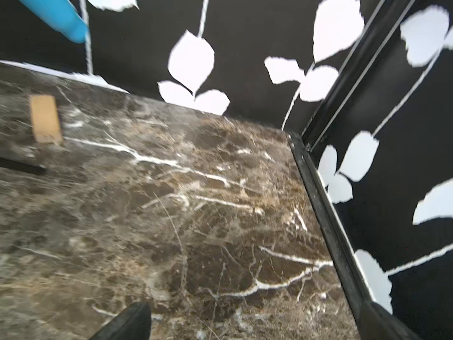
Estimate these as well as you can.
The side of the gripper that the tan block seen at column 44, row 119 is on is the left.
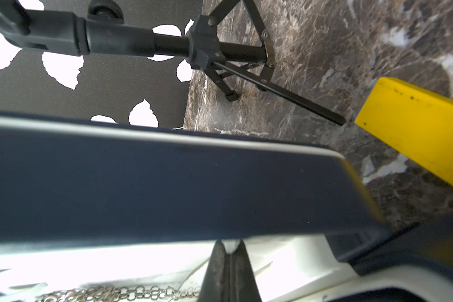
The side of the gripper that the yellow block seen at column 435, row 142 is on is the right.
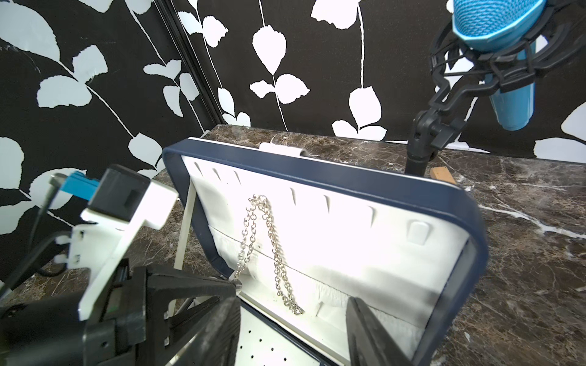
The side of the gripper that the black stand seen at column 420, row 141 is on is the right.
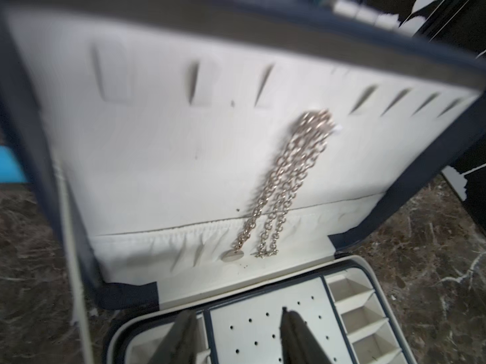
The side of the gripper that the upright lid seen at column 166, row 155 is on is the left.
